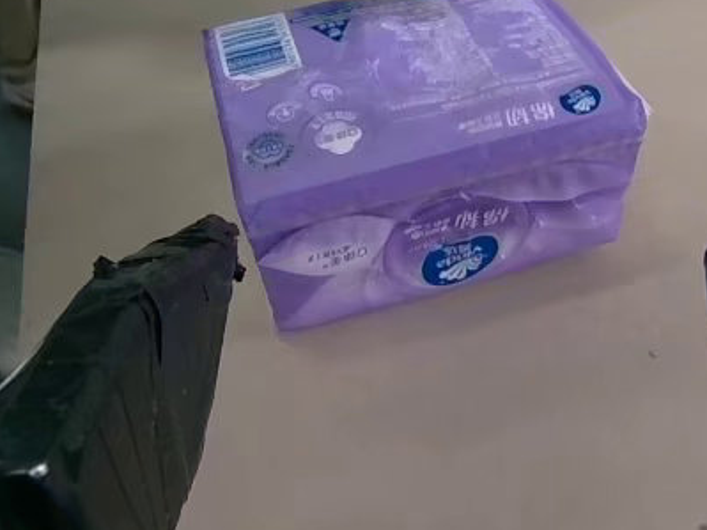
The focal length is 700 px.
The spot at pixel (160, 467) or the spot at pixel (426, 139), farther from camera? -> the spot at pixel (426, 139)
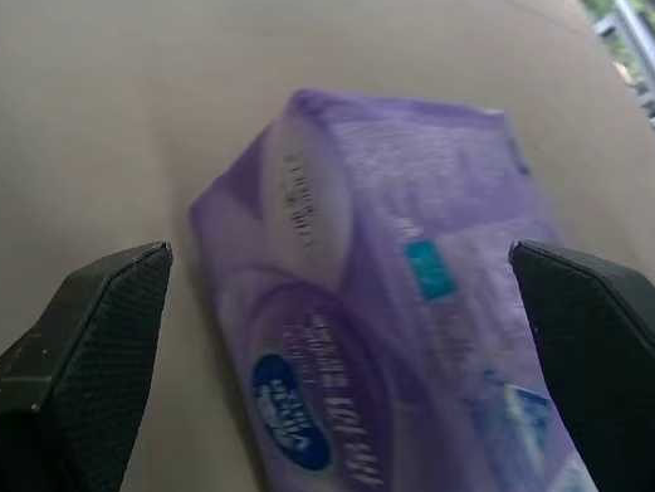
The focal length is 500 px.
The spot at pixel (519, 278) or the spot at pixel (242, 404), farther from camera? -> the spot at pixel (242, 404)
